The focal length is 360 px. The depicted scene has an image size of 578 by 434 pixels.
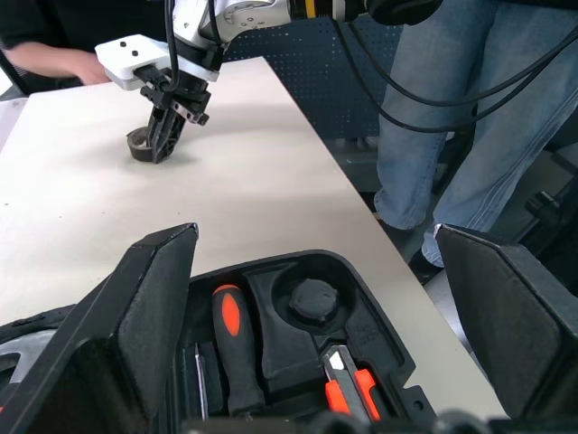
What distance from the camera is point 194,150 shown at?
0.407 meters

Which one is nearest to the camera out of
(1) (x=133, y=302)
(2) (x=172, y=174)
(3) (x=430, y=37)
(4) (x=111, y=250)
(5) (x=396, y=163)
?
(1) (x=133, y=302)

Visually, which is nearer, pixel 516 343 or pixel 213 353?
pixel 516 343

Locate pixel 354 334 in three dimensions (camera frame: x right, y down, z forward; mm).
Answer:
(42, 73, 224)

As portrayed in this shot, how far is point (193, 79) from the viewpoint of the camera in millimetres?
358

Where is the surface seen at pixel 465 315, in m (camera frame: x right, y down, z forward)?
(0.044, 0.024, 0.087)

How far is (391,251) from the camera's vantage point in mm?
290

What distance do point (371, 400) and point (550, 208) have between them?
492mm

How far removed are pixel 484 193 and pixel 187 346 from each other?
0.814 metres

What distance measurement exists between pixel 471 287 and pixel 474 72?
2.601ft

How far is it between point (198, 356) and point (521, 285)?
19.9cm

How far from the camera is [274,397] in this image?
0.684 feet

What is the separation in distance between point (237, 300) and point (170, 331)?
16.8cm

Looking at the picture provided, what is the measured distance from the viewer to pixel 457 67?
70.0cm

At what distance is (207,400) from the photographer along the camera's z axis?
20.5cm

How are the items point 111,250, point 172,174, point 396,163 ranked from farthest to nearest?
point 396,163 → point 172,174 → point 111,250

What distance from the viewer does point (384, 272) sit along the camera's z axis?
0.275m

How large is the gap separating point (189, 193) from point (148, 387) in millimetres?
303

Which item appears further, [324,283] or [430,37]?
[430,37]

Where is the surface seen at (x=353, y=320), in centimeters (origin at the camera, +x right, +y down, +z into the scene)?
(4.2, 6.6, 23.0)

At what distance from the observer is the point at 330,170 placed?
379 mm

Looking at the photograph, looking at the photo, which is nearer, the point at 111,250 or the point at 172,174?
the point at 111,250

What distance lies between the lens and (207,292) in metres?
0.257
